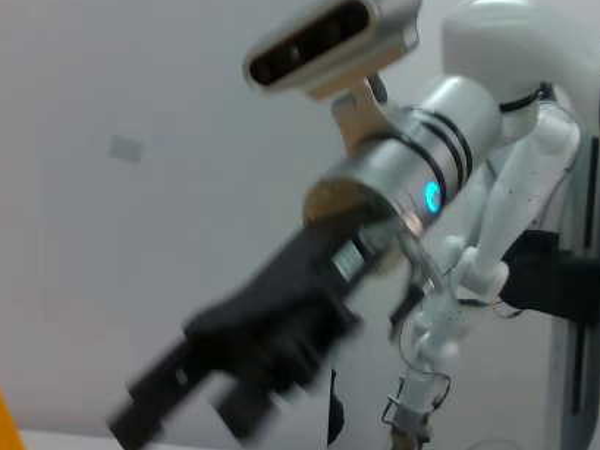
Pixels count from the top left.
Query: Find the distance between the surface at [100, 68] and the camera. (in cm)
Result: Approximately 81.6 centimetres.
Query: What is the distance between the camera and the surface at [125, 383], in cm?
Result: Approximately 81.7 centimetres.
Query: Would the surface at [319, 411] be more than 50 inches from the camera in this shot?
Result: Nope.
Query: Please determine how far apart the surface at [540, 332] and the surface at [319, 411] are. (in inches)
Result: Approximately 59.8 inches.
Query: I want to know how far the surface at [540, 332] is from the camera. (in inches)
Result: Approximately 87.5 inches.
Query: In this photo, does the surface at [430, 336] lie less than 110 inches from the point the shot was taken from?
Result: Yep.
